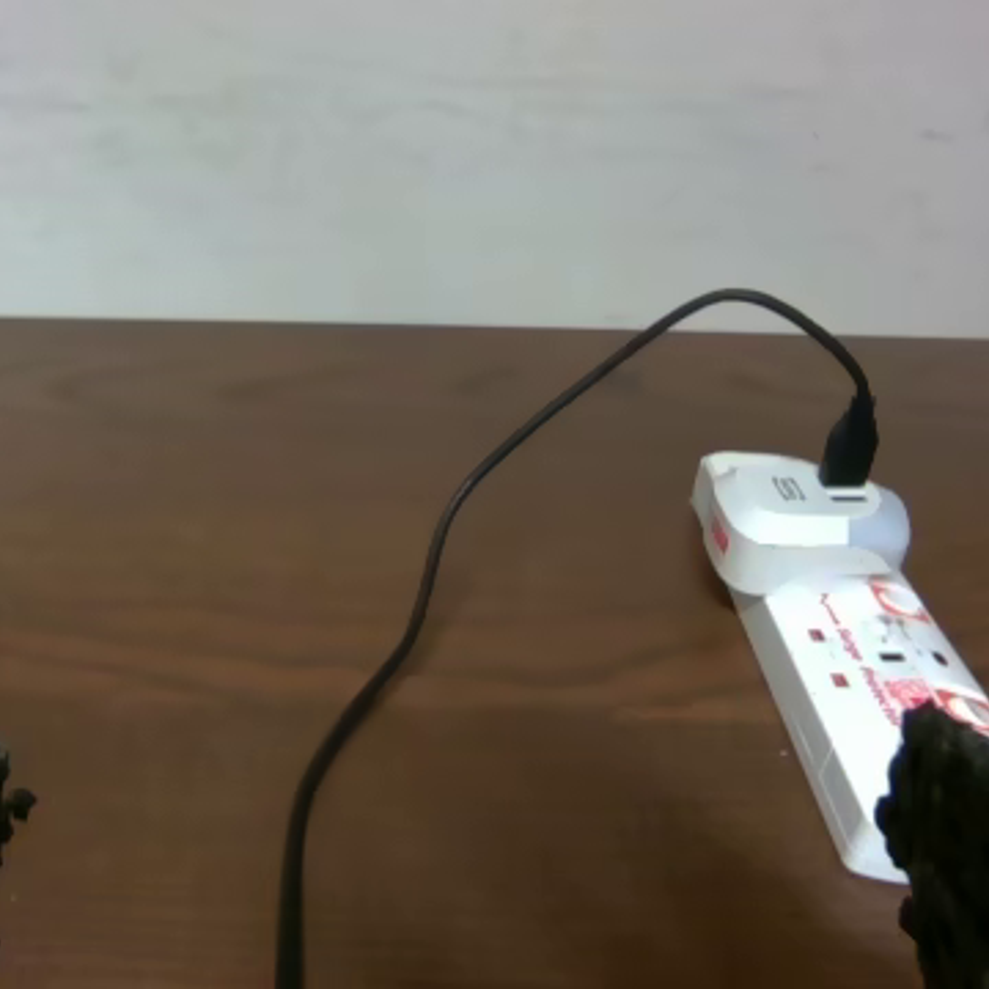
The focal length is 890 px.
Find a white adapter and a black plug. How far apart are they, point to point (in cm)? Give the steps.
White adapter: at (803, 539), depth ≈ 32.3 cm
Black plug: at (853, 440), depth ≈ 32.9 cm
Gap in the image plane ≈ 4.2 cm
Depth gap = 32.9 - 32.3 = 0.6 cm
Distance = √(gap in the image plane² + depth gap²) = √(4.2² + 0.6²) = 4.2 cm
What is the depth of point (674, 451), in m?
0.471
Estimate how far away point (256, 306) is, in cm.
60.3
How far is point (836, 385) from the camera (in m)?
0.535
